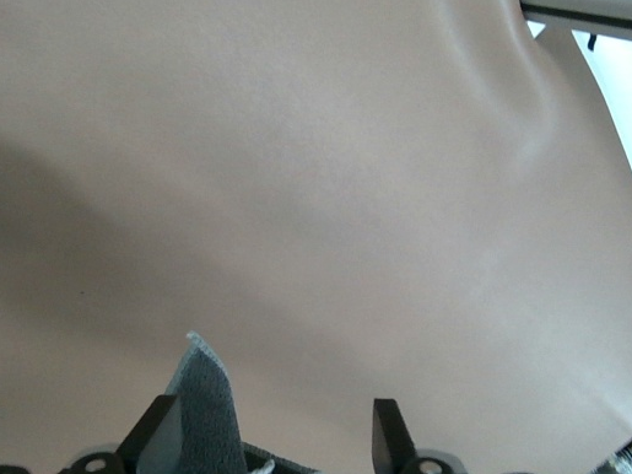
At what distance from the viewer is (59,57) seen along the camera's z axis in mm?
325

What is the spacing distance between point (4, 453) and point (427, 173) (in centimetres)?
51.9

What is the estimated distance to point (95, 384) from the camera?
467 millimetres

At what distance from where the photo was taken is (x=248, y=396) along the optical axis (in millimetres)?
557

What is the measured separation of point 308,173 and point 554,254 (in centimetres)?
40.3

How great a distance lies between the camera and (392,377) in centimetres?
65.0

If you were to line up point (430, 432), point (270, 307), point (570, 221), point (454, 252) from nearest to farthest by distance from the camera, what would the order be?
point (270, 307), point (454, 252), point (570, 221), point (430, 432)

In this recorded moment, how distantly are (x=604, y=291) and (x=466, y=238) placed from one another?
345 mm

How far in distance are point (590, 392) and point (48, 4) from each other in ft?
3.442

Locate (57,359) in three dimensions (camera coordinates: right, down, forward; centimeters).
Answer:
(-24.4, 11.5, 43.5)

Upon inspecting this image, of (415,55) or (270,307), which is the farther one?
(270,307)

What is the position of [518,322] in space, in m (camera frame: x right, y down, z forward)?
(0.299, 0.126, 0.703)

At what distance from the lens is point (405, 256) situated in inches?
21.48

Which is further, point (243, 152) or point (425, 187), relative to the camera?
point (425, 187)

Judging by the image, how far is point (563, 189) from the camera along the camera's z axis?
597mm

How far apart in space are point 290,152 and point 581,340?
659 millimetres

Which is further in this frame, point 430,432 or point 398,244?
point 430,432

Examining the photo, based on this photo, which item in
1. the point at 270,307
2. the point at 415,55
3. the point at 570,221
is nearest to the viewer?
the point at 415,55

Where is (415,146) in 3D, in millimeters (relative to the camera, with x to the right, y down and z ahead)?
(98, -89, 476)

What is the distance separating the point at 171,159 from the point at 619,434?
1217 mm

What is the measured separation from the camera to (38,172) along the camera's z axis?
1.162ft

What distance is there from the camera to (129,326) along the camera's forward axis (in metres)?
0.450

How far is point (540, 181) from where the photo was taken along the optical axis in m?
0.572
